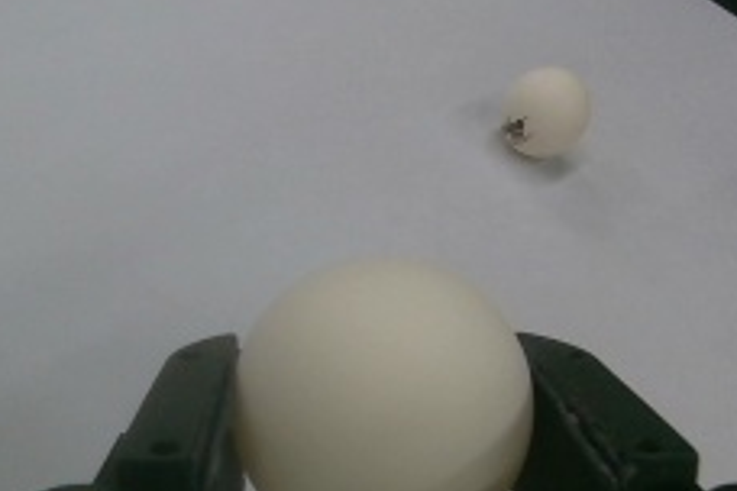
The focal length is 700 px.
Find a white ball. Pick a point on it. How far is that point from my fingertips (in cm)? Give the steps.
Where the fingertips would meet: at (371, 389), depth ≈ 11.2 cm
White ball: at (386, 405), depth ≈ 7.0 cm
Ahead = object depth - fingertip depth = 7.0 - 11.2 = -4.2 cm
Right of the fingertips ≈ -0.3 cm
Down from the fingertips ≈ -0.1 cm
Total distance = √(ahead² + right² + down²) = √((-4.2)² + (-0.3)² + (-0.1)²) = 4.2 cm
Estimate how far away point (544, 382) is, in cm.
7.6
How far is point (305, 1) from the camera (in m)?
0.368
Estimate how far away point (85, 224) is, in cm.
24.6
